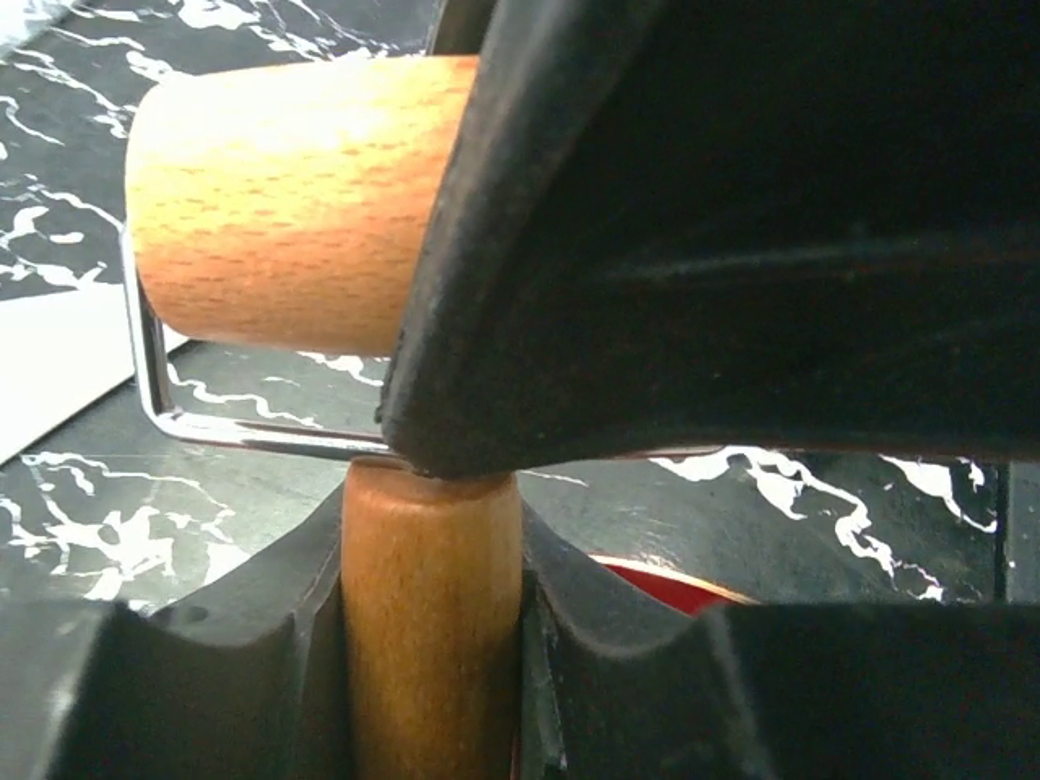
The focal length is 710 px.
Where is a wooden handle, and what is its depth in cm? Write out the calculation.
Pixel: (286, 158)
Endpoints: (300, 64), (300, 348)
Size in the image = 348 - 64 = 284 px
True size ≈ 2.6 cm
Distance from the camera = focal length * true size / size in the image = 710 * 2.6 / 284 = 6.5 cm
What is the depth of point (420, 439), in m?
0.067
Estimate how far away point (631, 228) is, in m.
0.044
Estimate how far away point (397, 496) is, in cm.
7.8
